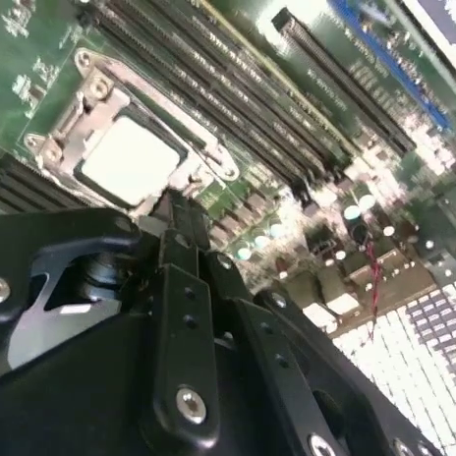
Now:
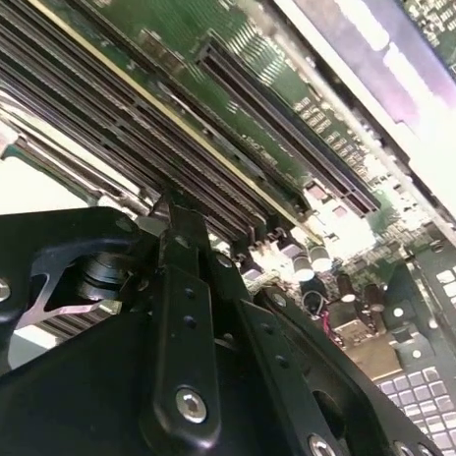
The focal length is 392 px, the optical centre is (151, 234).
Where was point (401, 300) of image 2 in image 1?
[432, 233]
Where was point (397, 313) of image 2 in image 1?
[428, 245]
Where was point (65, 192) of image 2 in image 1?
[162, 145]
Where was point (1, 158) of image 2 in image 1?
[113, 119]
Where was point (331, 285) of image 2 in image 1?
[373, 224]
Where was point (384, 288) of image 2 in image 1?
[416, 226]
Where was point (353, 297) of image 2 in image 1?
[392, 230]
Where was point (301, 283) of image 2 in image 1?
[348, 221]
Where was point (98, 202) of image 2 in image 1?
[188, 154]
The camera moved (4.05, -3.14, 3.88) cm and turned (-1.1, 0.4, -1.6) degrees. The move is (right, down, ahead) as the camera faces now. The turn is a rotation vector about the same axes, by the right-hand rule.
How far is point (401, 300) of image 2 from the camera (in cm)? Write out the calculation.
In image 1: (432, 233)
Lens distortion: too large to triangulate
Estimated depth ≈ 17.8 cm
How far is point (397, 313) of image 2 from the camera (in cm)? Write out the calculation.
In image 1: (428, 245)
Lens distortion: too large to triangulate
Estimated depth ≈ 17.9 cm
